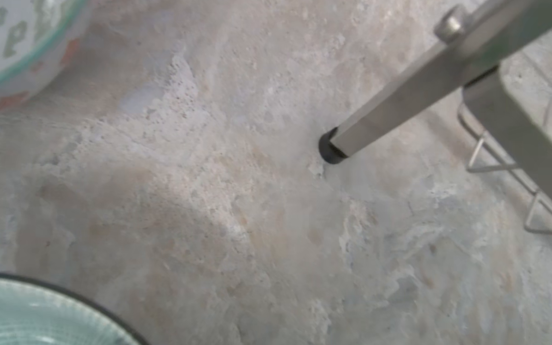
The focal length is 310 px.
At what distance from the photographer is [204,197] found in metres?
0.139

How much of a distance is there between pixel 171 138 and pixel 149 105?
0.017 m

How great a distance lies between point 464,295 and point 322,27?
0.529 feet

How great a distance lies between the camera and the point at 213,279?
133mm

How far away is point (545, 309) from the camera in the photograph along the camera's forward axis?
191mm

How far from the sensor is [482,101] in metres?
0.091

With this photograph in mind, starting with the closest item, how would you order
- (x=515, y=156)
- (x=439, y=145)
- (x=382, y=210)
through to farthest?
(x=515, y=156) < (x=382, y=210) < (x=439, y=145)

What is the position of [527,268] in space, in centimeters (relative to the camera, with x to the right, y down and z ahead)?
(15.3, 5.5, 19.2)

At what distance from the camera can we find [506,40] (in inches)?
3.12

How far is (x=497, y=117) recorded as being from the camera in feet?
0.299

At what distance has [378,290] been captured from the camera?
0.516 feet

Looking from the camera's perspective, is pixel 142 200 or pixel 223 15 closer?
pixel 142 200

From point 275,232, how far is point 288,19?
10.6 centimetres

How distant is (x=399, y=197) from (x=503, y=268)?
80 mm

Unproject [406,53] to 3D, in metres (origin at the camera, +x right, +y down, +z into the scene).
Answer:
(0.077, -0.065, 0.194)

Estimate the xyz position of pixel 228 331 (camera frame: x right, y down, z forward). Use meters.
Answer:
(-0.021, 0.065, 0.130)

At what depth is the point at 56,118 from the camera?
12.6 cm

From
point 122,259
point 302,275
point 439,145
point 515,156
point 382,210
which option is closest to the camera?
point 515,156

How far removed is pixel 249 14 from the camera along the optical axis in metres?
0.165

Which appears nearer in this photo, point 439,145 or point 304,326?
point 304,326

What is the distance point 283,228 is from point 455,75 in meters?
0.089
